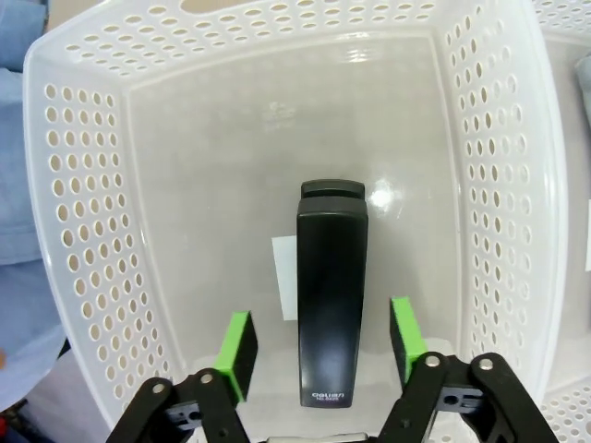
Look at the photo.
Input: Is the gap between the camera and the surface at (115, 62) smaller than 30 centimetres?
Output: Yes
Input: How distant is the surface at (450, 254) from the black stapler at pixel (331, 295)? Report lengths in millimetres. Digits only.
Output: 82
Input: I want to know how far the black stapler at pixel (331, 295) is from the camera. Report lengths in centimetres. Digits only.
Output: 13.9
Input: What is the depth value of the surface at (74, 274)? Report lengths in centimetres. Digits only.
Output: 13.4
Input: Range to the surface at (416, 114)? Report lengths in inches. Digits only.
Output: 6.5
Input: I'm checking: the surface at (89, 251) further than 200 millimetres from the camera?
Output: No
